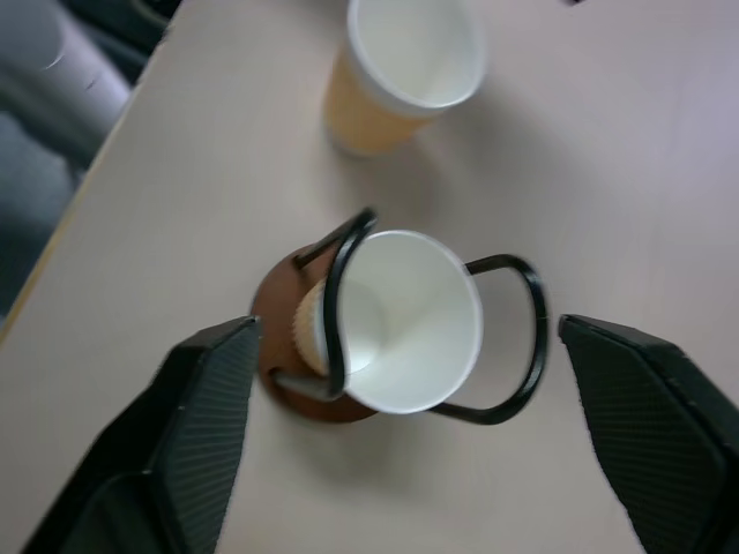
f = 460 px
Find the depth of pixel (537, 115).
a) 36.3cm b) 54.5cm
a)
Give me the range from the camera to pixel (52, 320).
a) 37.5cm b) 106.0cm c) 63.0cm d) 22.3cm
d)
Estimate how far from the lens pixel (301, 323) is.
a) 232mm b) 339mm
a)
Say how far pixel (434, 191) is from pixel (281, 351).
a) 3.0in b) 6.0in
b)
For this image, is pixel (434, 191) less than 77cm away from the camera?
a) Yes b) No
a)
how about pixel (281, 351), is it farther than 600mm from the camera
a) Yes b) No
b)
